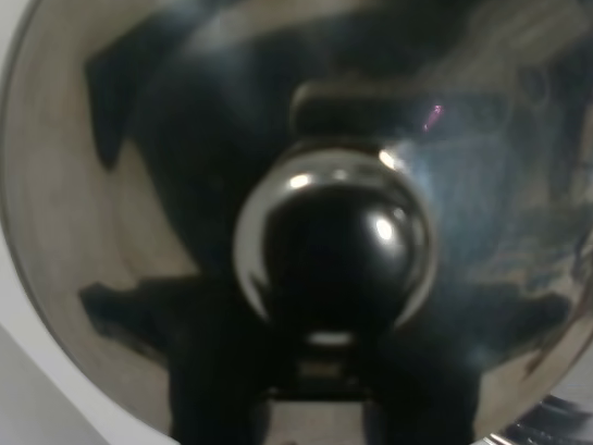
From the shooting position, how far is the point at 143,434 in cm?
39.6

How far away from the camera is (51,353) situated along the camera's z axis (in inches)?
15.01

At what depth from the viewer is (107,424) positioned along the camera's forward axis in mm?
405

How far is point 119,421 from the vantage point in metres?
0.397

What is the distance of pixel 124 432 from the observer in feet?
1.320

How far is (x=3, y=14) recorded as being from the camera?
245 millimetres
